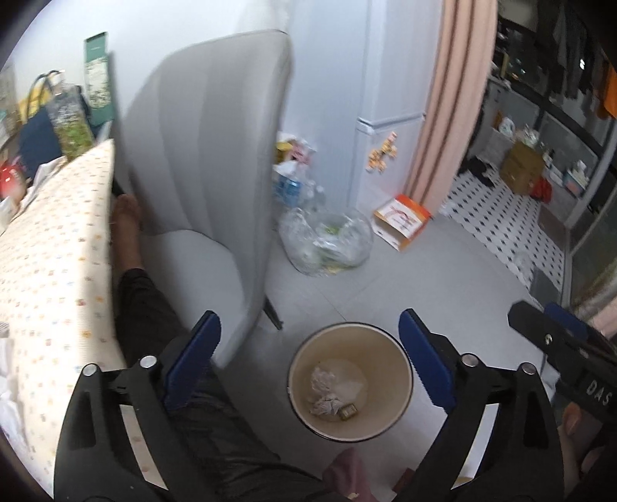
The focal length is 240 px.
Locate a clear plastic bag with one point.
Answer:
(328, 239)

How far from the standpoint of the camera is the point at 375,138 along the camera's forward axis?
0.76m

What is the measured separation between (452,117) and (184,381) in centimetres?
117.0

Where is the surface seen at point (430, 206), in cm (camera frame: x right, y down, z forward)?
(65.8, -21.8, 114.9)

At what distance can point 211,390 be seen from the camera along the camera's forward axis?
0.26m

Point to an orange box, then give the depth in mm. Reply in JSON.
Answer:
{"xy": [401, 220], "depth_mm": 1081}

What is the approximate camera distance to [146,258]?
0.50 m

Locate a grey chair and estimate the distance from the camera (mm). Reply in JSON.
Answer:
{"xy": [201, 162], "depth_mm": 435}

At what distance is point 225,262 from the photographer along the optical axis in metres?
0.51

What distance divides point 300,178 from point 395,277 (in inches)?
23.48

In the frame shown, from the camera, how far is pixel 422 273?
1018mm

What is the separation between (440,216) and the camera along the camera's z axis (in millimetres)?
1279

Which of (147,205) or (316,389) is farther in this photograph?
(316,389)

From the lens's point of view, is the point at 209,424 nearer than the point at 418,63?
Yes

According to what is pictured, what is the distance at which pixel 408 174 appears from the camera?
3.757 ft

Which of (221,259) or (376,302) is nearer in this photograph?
(221,259)

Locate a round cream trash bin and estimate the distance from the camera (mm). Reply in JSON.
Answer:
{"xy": [401, 371], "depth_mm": 412}

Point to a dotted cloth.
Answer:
(50, 263)

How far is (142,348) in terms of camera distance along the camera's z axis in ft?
0.91

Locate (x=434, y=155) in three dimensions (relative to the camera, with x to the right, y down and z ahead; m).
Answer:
(0.606, -0.442, 0.963)

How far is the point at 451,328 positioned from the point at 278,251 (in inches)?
33.45

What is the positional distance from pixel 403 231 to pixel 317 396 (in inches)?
31.50
